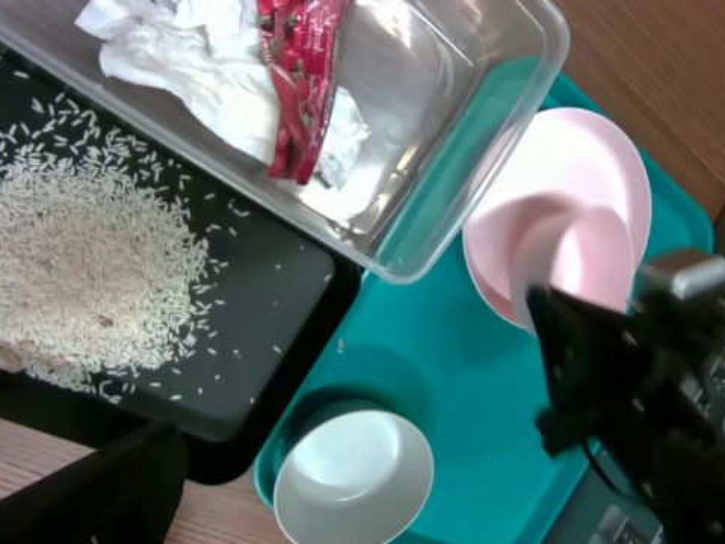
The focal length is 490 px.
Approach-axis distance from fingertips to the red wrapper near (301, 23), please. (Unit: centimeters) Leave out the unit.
24.9
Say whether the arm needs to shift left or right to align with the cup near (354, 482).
left
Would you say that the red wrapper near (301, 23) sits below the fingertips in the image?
no
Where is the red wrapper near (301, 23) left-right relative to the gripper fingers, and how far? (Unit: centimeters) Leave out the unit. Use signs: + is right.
-7.1
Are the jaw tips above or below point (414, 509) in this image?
above
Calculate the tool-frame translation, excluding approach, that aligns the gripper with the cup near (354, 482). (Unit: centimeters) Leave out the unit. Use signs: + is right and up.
(-5.7, -26.7)
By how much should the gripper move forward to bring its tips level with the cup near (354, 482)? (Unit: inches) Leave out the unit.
8.7
